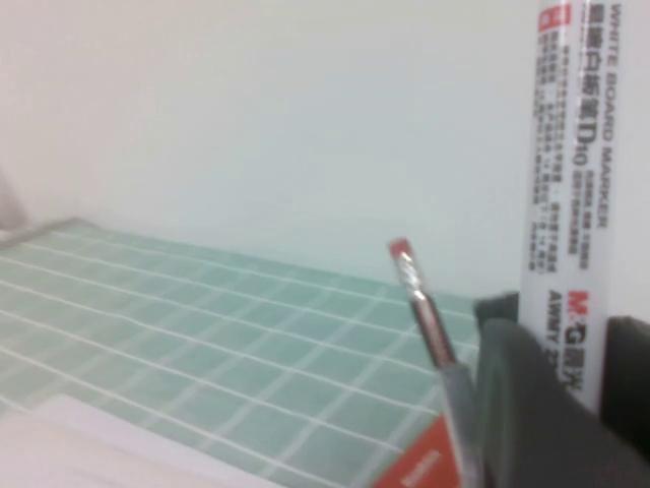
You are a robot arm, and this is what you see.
(1) Of the two, the spot at <632, 184> and the spot at <53, 181>, which is closest to the camera?
Solution: the spot at <632, 184>
(2) Check: the spot at <349, 160> nearer than 10 inches to camera? Answer yes or no.
Solution: no
(3) Is the spot at <500, 186> nearer than 10 inches to the camera or not? Answer yes or no.
Solution: no
(4) Does the spot at <488, 146> sit beyond the 10 inches mark from the camera? Answer yes or no.
Solution: yes
(5) does the camera sit more than 30 inches from the spot at <430, 142>
Answer yes or no.
Solution: no
(6) distance from camera to the spot at <408, 60> in inches? No need to be exact.
Solution: 19 inches
(7) If you stretched a string from the spot at <500, 186> straight to the spot at <408, 60>, how long would it be in inches? No need to be exact.
Solution: 5 inches
